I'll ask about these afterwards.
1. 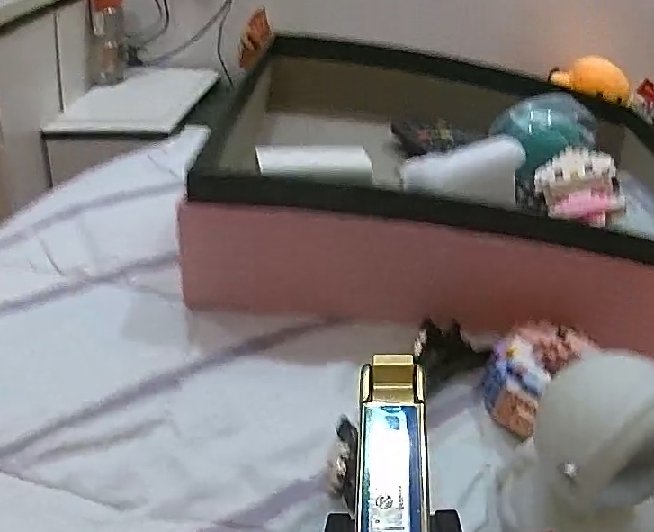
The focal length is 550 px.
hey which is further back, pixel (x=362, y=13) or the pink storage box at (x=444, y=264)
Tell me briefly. Pixel (x=362, y=13) is further away.
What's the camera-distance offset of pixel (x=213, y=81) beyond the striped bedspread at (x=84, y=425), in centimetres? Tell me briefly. Pixel (x=213, y=81) sits 112.8 cm further back.
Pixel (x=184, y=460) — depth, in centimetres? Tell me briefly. Maybe 16.0 cm.
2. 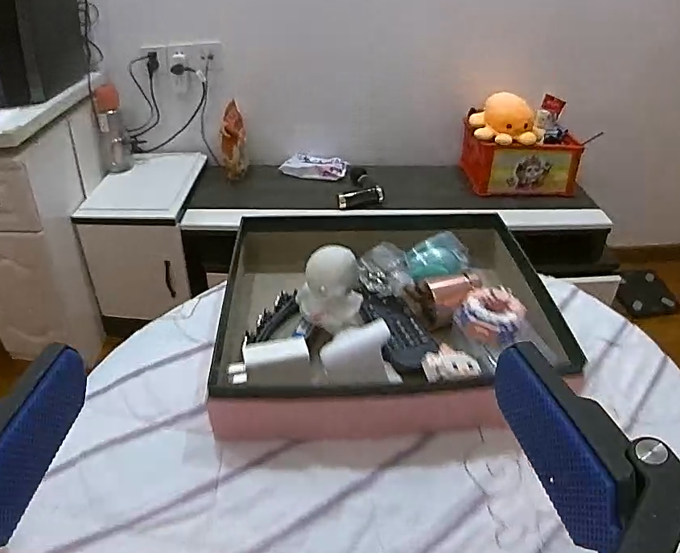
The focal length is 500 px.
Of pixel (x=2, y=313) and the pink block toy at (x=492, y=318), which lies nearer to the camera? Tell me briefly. The pink block toy at (x=492, y=318) is the nearer one.
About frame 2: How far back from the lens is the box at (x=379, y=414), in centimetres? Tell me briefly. About 34.4 cm.
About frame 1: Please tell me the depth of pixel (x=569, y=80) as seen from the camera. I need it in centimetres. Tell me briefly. It's 115.2 cm away.
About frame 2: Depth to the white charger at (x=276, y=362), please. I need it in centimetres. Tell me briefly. Somewhere near 36.8 cm.
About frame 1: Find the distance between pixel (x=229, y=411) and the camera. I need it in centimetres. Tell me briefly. Somewhere near 17.7 cm.
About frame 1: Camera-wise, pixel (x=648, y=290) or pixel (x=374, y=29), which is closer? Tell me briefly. The closer one is pixel (x=648, y=290).
